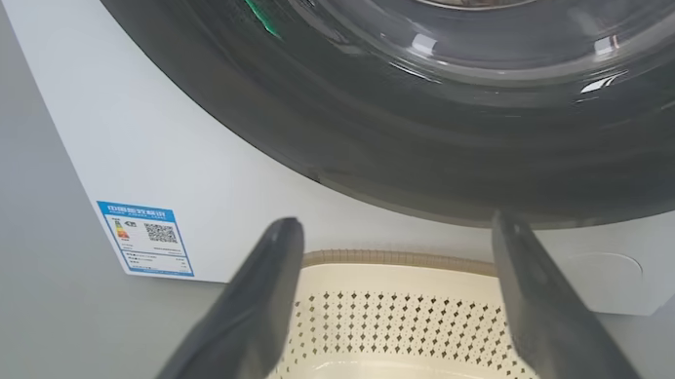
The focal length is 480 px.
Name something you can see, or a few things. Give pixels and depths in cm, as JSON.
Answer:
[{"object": "basket wall", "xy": [392, 312], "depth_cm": 44.3}, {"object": "blue label", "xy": [145, 238], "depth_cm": 47.7}, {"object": "washing machine door", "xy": [178, 49], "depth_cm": 28.4}]

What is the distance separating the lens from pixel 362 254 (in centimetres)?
41.0

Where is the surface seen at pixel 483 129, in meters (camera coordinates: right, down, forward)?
(0.093, -0.038, 0.294)

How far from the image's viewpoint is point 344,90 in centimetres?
29.4

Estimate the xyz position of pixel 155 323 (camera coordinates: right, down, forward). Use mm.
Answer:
(-178, 133, 514)

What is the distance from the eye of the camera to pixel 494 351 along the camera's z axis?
1.517ft

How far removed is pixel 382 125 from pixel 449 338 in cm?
25.4

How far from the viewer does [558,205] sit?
308 millimetres

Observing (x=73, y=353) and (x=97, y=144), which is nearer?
(x=97, y=144)

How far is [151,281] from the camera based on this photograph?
21.65 inches

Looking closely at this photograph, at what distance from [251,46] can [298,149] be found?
75mm

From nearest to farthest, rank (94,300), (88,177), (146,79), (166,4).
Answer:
(166,4), (146,79), (88,177), (94,300)

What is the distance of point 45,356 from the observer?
49.0cm

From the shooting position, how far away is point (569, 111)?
280 mm

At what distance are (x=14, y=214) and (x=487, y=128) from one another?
55.4cm

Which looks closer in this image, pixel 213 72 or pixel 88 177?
pixel 213 72

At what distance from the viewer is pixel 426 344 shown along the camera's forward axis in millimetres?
469

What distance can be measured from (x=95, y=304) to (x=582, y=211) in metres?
0.47
